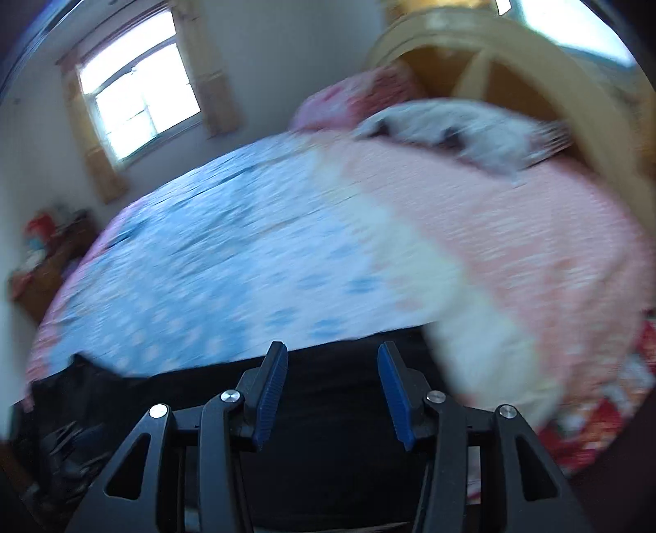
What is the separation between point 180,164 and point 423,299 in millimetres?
2459

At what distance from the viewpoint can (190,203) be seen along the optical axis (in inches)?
28.19

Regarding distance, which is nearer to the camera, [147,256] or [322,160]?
[147,256]

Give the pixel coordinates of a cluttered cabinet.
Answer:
(48, 253)

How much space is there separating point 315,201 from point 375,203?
0.136 m

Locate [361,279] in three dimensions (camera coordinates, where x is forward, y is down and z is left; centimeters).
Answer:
(25.3, -0.3, -3.2)

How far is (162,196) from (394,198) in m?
1.139

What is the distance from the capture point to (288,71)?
159.3 cm

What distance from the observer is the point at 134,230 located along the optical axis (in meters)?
0.757

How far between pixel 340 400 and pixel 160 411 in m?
0.118

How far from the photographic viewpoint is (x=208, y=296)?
0.340 meters

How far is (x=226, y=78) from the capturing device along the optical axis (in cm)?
146.0

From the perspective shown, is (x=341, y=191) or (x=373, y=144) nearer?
(x=341, y=191)

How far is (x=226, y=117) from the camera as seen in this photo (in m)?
1.652

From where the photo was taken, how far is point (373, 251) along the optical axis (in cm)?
28.4

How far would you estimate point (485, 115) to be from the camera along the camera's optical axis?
0.389 metres

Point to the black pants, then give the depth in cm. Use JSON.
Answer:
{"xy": [328, 394], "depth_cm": 16.1}

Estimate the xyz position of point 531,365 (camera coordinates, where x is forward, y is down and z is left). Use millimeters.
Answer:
(119, 54, -132)

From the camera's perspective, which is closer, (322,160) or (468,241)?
(468,241)
